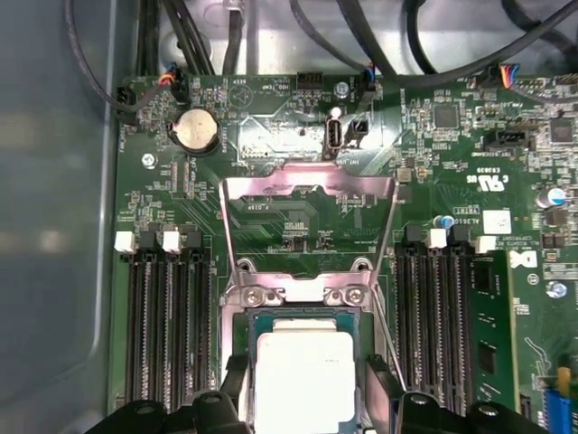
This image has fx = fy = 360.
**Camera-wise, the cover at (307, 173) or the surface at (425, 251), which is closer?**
Going with the cover at (307, 173).

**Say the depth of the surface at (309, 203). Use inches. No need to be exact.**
7 inches or so.

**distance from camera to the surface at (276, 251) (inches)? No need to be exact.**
7 inches.

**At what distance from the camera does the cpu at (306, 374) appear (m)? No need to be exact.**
0.16 metres or so.

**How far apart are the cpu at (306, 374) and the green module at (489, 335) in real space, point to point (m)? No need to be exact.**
Just about 0.08 metres.

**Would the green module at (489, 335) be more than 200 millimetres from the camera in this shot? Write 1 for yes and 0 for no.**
0

